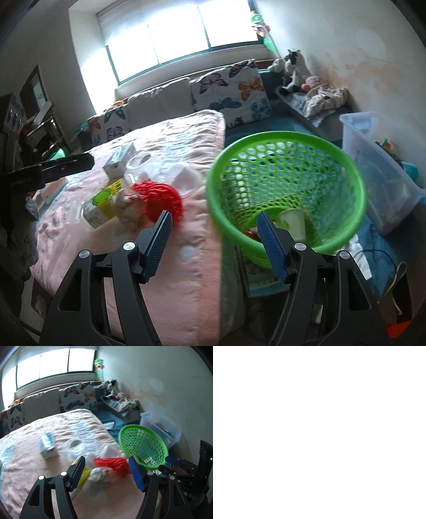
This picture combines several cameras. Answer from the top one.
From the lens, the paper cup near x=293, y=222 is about 36 cm away.
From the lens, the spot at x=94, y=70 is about 131 cm away.
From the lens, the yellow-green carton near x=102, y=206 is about 24 cm away.
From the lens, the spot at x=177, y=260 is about 18 cm away.
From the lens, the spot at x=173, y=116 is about 119 cm away.
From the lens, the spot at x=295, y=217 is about 36 cm away.
